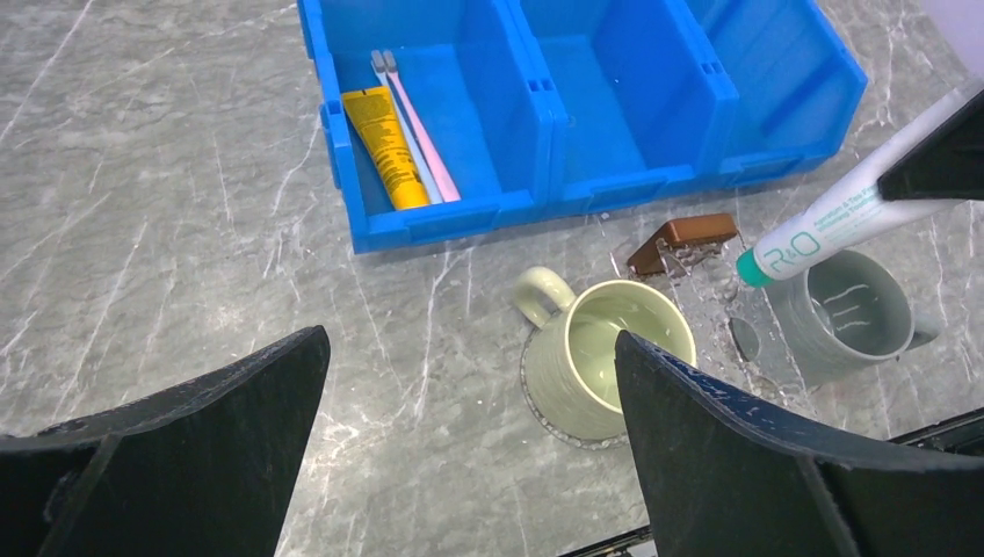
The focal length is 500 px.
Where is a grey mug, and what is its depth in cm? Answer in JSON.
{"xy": [852, 325], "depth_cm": 42.5}
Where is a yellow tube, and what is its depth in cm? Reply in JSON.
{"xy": [370, 109], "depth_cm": 44.3}
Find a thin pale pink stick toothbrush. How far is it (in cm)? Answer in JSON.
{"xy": [446, 185], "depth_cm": 43.5}
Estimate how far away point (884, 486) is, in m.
0.048
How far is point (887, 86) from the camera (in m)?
0.616
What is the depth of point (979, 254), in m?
0.534
